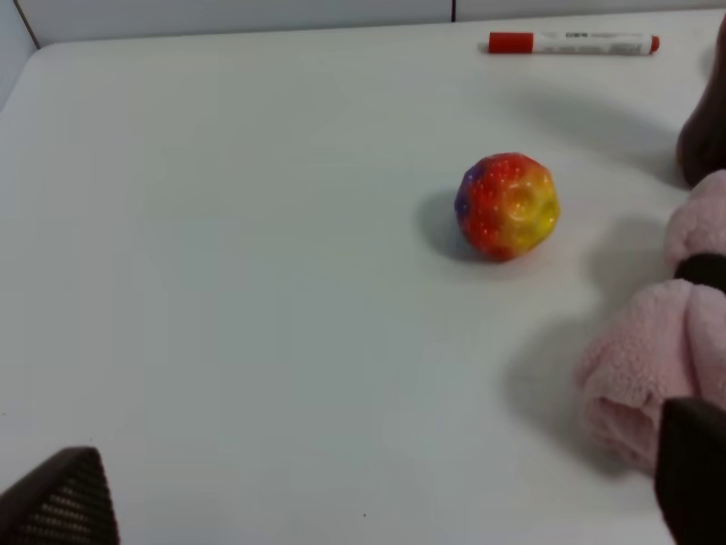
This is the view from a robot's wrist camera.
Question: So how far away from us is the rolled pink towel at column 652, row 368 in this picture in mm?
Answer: It's about 345 millimeters away.

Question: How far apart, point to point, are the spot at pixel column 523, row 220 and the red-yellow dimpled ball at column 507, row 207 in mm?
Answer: About 13 millimeters.

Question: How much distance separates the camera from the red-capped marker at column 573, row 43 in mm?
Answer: Roughly 613 millimeters.

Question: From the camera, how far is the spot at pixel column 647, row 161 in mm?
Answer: Roughly 525 millimeters.

